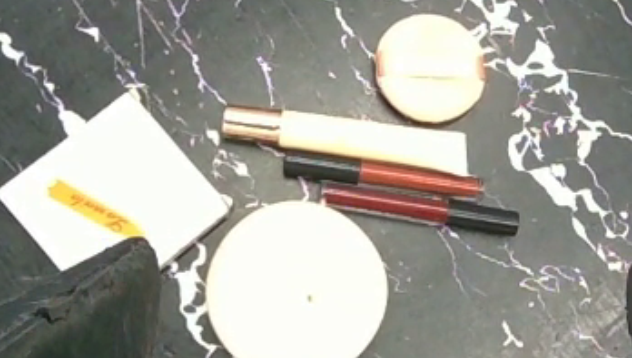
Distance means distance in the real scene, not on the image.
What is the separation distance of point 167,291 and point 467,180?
161 millimetres

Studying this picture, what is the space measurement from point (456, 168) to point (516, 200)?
40 millimetres

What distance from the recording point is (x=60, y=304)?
11.1 cm

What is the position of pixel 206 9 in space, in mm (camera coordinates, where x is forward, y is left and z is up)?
(423, 57, 90)

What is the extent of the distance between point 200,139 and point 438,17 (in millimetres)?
141

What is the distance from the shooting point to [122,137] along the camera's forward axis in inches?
15.61

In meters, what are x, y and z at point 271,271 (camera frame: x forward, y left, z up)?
(0.393, 0.020, -0.045)

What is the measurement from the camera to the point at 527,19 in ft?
1.408

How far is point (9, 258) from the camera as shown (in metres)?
0.399

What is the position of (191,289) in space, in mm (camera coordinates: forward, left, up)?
(400, 60, -55)

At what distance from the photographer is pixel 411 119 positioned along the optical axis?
0.417 meters

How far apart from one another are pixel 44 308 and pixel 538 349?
33.8 centimetres

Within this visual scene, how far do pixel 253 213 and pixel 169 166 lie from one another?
1.84 inches

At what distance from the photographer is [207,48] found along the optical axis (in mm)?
419

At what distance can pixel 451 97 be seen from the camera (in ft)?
1.347

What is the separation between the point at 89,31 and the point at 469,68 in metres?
0.199

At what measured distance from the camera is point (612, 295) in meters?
0.407

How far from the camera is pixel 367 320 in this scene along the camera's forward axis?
15.29 inches
